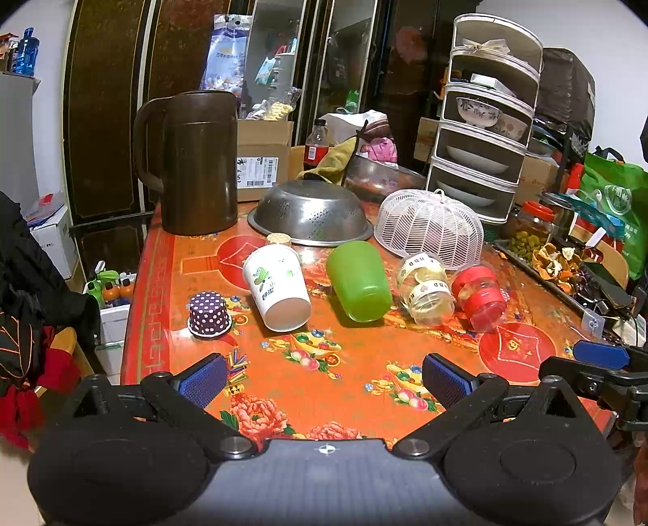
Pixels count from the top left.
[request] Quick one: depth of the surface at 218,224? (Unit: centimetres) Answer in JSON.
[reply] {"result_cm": 50.5}
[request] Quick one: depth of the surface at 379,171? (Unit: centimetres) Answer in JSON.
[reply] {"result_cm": 71.8}
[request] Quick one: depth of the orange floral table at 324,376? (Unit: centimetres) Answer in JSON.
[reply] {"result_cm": 27.4}
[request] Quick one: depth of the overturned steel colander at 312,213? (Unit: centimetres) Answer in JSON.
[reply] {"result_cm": 50.4}
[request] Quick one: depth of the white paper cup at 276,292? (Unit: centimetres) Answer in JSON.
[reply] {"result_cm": 28.7}
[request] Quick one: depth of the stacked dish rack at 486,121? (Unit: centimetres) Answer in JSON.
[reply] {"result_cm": 50.2}
